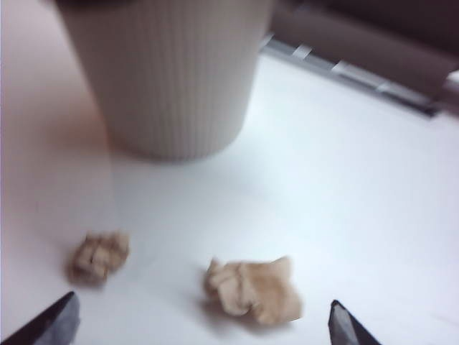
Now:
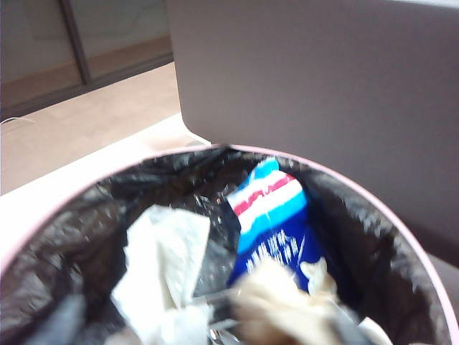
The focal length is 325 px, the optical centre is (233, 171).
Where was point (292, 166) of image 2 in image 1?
out of view
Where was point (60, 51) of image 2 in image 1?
out of view
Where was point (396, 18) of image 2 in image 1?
out of view
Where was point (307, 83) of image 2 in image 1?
out of view
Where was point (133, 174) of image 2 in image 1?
out of view
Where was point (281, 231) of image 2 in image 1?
out of view
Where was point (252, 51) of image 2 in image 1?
out of view
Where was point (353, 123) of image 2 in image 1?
out of view
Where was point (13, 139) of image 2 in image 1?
out of view
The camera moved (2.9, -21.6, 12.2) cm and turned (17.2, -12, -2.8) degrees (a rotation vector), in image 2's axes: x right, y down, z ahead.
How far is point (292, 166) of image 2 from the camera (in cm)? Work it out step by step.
In image 1: out of view, so can't triangulate
Estimated depth: about 25.3 cm
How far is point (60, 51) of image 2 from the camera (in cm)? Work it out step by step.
In image 1: out of view, so can't triangulate
Estimated depth: about 254.8 cm
